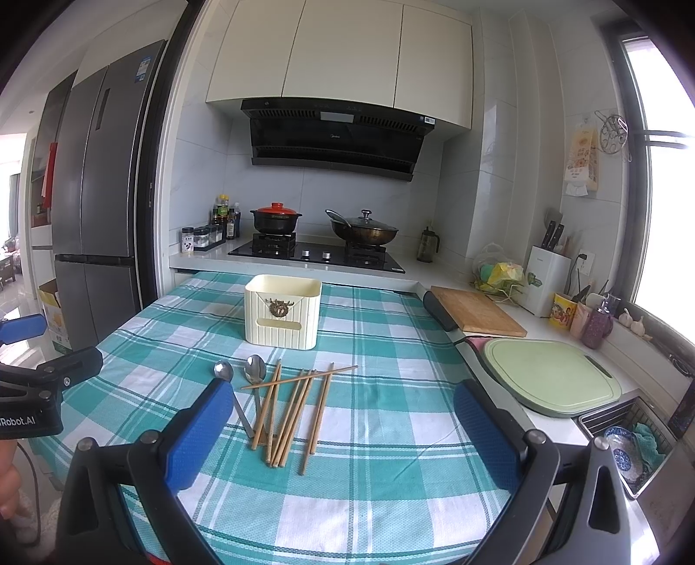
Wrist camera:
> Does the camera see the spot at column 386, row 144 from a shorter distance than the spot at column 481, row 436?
Nope
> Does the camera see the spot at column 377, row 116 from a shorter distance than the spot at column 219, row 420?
Nope
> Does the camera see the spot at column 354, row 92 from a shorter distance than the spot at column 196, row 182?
Yep
